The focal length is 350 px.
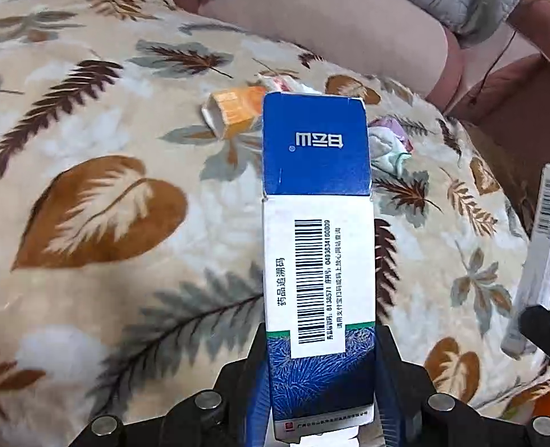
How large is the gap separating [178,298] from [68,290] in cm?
8.5

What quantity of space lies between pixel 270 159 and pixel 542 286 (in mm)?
159

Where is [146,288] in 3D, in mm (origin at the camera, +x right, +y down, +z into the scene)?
(-96, 47, 245)

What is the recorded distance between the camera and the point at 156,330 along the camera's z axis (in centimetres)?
23.2

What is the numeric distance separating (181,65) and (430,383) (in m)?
0.490

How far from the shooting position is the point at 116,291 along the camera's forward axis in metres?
0.232

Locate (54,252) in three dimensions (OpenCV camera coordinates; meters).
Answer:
(-0.168, 0.019, 0.226)

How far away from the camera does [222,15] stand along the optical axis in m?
0.645

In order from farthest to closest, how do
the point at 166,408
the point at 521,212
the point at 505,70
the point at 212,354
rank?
the point at 505,70, the point at 521,212, the point at 212,354, the point at 166,408

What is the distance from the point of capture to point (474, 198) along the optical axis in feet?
1.962

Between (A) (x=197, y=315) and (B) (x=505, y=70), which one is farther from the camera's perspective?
(B) (x=505, y=70)

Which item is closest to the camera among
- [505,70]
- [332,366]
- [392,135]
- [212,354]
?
[332,366]

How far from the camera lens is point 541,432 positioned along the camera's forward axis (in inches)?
2.02

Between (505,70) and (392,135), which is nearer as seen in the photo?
(392,135)

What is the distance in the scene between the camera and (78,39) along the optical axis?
15.42 inches

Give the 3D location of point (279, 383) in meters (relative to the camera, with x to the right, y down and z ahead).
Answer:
(0.000, 0.048, 0.098)

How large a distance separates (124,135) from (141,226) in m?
0.119

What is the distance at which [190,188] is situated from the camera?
325 mm

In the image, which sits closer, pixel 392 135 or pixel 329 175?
pixel 329 175

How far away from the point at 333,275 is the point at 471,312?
1.264 feet

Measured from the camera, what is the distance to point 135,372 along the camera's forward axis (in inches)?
8.29

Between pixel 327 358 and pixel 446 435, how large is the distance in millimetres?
45

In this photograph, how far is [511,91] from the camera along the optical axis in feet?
2.727
